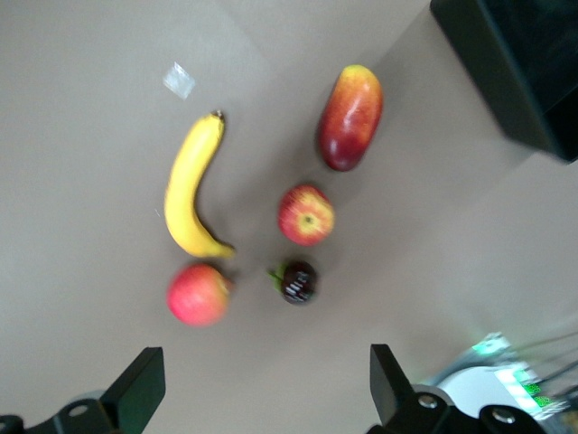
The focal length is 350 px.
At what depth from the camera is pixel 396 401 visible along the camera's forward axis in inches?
4.47

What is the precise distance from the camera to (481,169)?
49.5 cm

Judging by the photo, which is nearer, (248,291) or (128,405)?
(128,405)

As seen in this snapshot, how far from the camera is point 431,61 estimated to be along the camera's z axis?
1.414 feet

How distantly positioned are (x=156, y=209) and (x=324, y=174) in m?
0.225

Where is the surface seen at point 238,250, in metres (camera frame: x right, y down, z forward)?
(-0.074, 0.042, 0.493)

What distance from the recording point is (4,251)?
448mm

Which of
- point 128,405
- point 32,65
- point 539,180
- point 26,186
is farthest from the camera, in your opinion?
point 539,180

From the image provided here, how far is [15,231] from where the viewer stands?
44.0cm

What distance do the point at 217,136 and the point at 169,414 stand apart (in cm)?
48.1

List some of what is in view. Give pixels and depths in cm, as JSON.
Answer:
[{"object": "yellow banana", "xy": [191, 184], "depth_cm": 41.8}, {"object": "small pale scrap", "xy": [179, 79], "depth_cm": 40.2}, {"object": "dark purple round fruit", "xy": [298, 282], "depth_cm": 46.8}, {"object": "oblong red-yellow mango-like fruit", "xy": [349, 117], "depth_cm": 38.9}, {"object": "red-and-yellow apple", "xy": [305, 214], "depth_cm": 41.8}]

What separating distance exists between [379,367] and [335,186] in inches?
14.15

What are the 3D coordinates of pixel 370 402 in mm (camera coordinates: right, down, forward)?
(146, 337, 645)

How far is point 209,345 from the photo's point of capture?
1.797 feet

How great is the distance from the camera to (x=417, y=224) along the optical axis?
0.515m

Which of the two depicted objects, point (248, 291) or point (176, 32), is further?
point (248, 291)

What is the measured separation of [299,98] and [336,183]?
0.121 m

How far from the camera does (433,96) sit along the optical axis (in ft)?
1.469
